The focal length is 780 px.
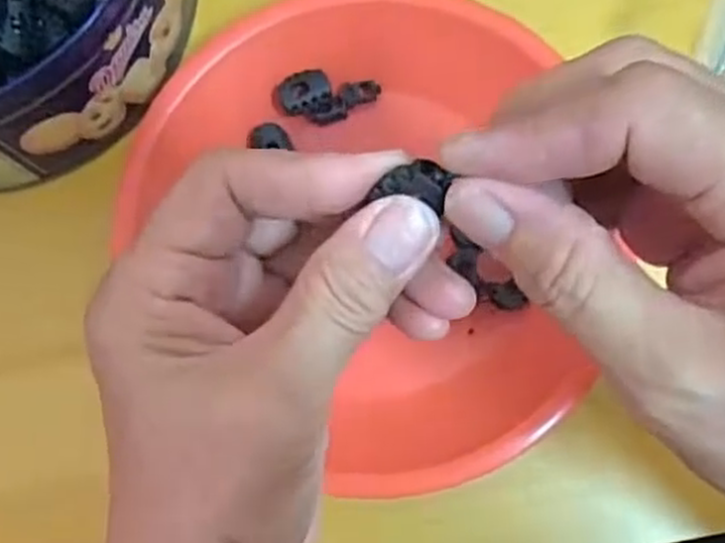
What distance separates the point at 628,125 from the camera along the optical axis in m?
0.16

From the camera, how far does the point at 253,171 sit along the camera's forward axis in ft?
0.62

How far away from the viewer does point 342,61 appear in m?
0.32

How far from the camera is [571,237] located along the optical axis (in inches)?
6.86

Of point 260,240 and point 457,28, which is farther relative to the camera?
point 457,28

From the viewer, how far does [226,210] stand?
0.620 ft

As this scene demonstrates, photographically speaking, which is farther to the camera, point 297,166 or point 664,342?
point 297,166

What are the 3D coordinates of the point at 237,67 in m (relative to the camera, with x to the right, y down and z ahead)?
(-0.051, -0.084, 0.318)

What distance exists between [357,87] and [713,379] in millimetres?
210

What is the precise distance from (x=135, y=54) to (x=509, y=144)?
0.612 feet

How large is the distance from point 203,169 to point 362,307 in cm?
5.1

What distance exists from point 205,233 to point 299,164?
2.8cm

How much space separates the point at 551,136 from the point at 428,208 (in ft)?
0.12

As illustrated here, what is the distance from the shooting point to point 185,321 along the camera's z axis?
0.600 feet

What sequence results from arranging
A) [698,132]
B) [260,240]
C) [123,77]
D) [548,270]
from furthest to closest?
[123,77], [260,240], [548,270], [698,132]

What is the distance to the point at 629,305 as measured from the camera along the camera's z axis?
171 mm

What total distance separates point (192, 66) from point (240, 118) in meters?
0.03

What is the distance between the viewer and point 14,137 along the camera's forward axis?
29.5 centimetres

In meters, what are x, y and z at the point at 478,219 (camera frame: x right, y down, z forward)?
(0.027, -0.012, 0.184)

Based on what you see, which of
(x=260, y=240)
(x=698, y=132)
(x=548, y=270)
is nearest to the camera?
(x=698, y=132)

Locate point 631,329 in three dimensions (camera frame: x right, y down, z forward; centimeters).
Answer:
(5.8, 1.3, 17.0)

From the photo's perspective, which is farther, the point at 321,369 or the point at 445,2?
the point at 445,2

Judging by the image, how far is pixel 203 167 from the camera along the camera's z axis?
0.19 m
